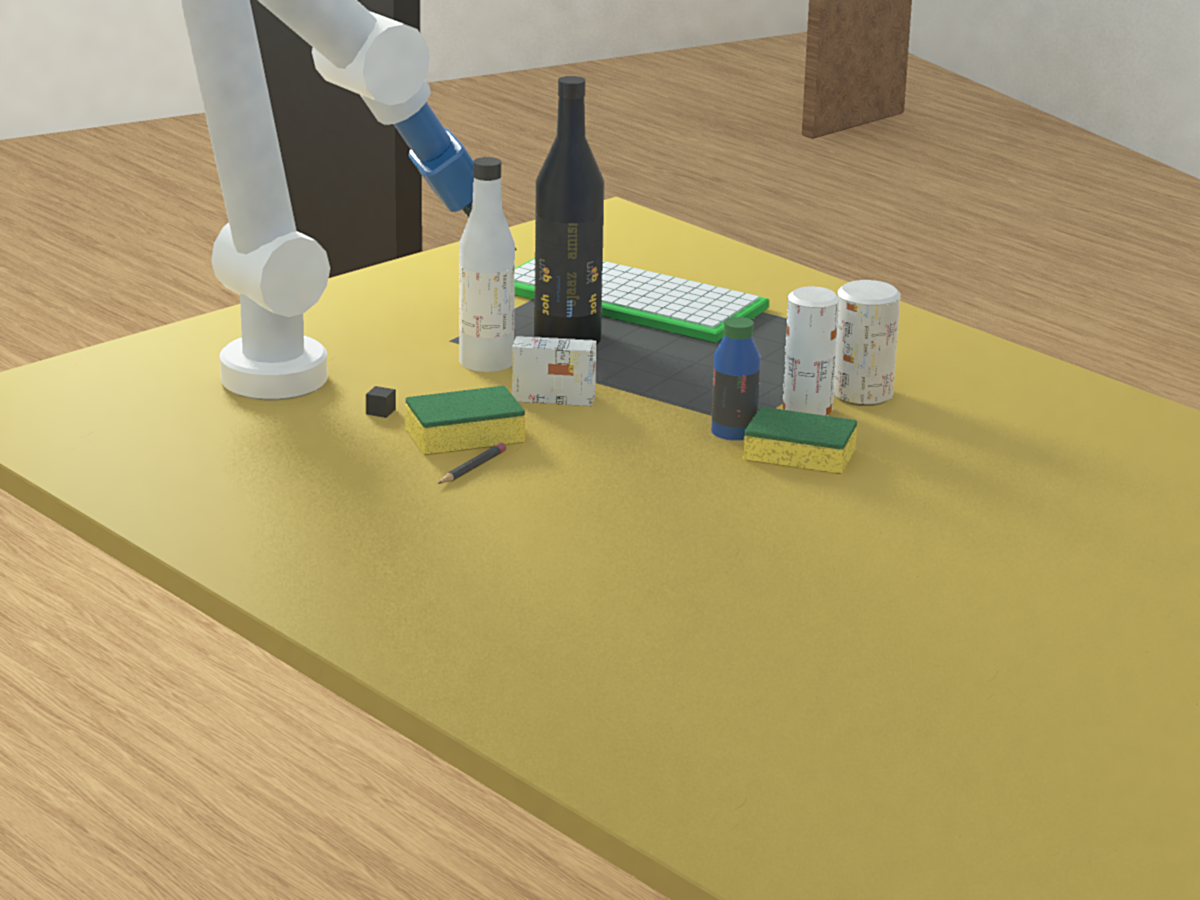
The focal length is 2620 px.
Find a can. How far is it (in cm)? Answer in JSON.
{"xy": [866, 342], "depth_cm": 277.2}
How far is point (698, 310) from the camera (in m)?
3.01
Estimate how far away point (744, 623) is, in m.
2.35
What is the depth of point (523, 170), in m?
5.92
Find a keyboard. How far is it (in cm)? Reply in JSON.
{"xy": [661, 301], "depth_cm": 302.8}
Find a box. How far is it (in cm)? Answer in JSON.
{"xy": [553, 371], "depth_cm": 277.8}
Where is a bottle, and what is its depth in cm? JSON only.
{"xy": [735, 380], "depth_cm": 268.9}
